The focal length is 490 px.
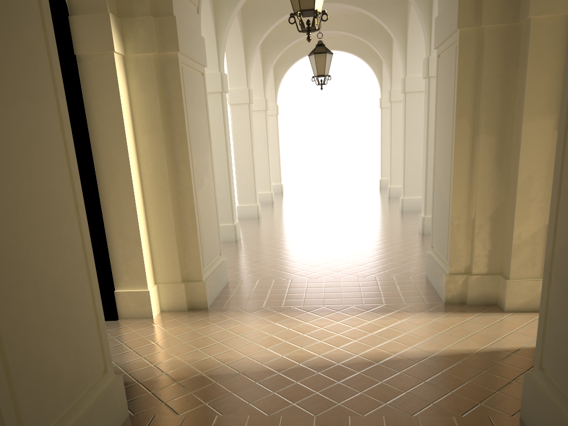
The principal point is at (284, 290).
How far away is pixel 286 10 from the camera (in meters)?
14.2

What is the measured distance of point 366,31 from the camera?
17.6 m

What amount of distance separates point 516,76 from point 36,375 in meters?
6.22

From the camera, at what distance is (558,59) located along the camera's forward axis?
5.66 meters

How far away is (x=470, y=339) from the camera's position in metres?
5.76

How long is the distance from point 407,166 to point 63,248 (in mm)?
13265

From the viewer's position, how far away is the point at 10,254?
304cm

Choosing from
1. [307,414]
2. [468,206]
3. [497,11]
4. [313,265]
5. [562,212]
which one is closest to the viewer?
[562,212]

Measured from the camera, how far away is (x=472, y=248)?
6771 millimetres

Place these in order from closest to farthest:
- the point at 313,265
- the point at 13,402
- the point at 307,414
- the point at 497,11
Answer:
the point at 13,402 → the point at 307,414 → the point at 497,11 → the point at 313,265

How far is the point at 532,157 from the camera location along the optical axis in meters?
6.00

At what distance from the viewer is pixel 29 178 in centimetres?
324

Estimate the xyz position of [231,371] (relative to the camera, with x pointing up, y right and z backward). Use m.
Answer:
(-0.89, -0.58, -5.30)

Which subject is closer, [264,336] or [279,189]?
[264,336]

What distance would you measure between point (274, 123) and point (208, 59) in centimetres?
1158

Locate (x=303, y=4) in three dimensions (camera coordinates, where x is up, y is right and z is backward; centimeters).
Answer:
(272, 19, -461)

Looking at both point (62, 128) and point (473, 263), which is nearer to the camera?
point (62, 128)

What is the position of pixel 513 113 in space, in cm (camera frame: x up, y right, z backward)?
(224, 291, -615)

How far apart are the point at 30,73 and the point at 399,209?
552 inches

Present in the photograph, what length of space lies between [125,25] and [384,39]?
1392 centimetres

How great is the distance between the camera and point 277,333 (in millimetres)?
6284

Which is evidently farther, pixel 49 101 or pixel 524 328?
pixel 524 328

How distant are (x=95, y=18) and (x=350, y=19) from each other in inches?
553
